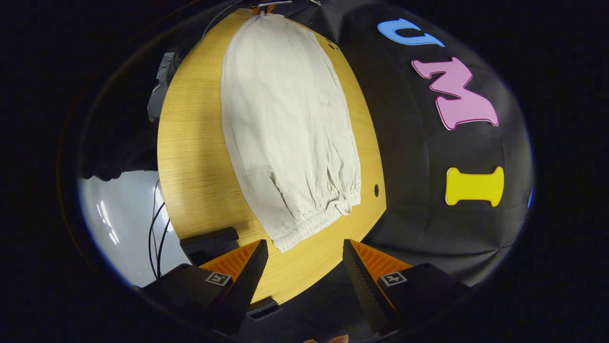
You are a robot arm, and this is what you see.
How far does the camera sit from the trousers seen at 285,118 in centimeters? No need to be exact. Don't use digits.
Twenty-four centimetres
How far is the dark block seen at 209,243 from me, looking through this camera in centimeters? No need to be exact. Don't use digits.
Thirteen centimetres
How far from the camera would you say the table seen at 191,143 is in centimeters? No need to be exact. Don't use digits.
Fourteen centimetres
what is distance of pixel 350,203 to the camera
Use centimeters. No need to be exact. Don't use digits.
Thirty-six centimetres
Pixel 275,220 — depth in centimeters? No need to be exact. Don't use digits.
Twenty-one centimetres
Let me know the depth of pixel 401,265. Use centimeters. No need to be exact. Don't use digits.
Eight centimetres
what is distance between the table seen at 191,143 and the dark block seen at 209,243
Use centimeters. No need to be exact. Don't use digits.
Thirteen centimetres
